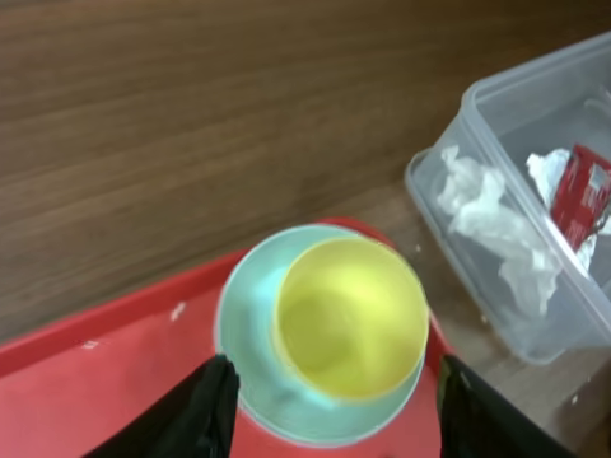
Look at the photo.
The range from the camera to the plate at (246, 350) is 22.0 centimeters.
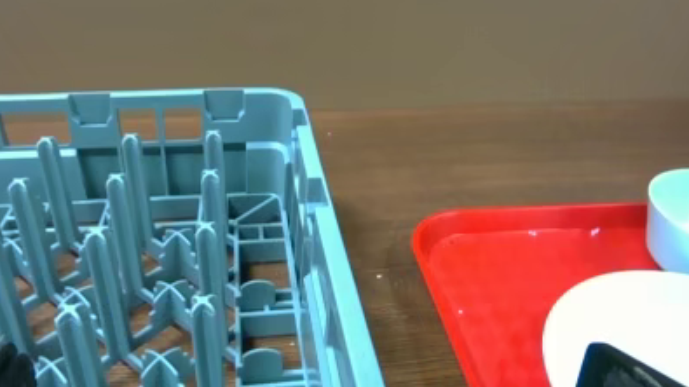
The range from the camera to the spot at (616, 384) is 8.7 centimeters.
